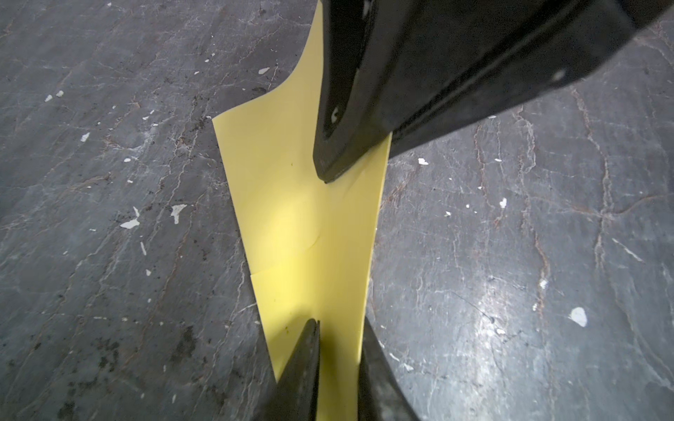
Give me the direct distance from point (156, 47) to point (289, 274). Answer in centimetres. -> 20.6
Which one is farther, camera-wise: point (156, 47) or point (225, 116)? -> point (156, 47)
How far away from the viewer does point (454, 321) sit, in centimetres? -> 10.5
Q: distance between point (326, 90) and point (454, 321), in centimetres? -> 10.6
